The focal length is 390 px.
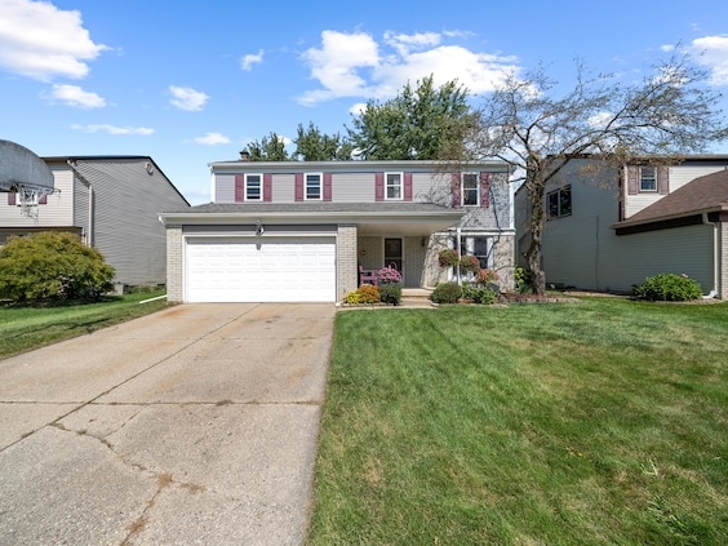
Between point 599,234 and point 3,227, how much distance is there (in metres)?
25.3

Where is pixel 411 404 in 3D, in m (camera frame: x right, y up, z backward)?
(0.46, -1.30, -3.88)

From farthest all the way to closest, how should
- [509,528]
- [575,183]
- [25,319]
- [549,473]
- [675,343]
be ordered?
[575,183] > [25,319] > [675,343] > [549,473] > [509,528]

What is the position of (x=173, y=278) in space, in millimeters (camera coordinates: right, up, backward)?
(-6123, -165, -12212)

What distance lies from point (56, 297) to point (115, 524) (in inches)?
567

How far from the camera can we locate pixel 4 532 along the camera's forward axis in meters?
2.08

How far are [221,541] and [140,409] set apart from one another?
91.8 inches

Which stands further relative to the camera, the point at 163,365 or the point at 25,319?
the point at 25,319

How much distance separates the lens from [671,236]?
13.8 metres

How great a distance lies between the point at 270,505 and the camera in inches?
93.0

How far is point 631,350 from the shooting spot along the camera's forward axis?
240 inches

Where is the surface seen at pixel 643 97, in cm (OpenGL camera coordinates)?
(840, 530, -1217)

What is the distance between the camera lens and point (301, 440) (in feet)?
10.5

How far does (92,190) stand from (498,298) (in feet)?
56.4

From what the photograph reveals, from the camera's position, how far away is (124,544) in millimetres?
2010

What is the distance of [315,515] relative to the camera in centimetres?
224

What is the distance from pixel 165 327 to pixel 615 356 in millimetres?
8402

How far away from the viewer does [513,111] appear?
43.5 ft

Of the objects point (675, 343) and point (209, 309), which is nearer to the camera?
point (675, 343)

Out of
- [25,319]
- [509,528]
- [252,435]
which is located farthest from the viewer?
[25,319]

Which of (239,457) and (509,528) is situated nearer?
(509,528)

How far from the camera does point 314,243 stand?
12.5 metres

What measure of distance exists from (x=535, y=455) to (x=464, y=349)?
10.5 ft
